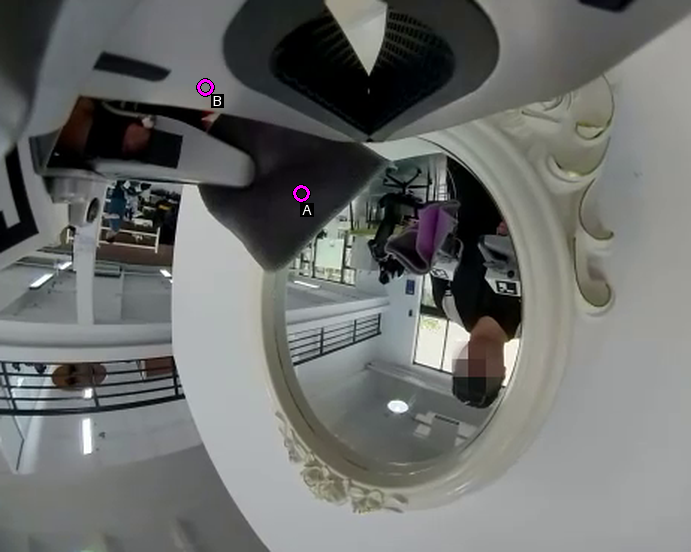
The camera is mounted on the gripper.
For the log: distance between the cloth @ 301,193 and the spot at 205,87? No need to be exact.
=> The straight-line distance between the cloth @ 301,193 and the spot at 205,87 is 104 mm.
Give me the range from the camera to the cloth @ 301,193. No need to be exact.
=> The camera is separated from the cloth @ 301,193 by 154 mm.
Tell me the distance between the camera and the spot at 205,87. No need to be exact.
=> The scene depth at the spot at 205,87 is 51 mm.
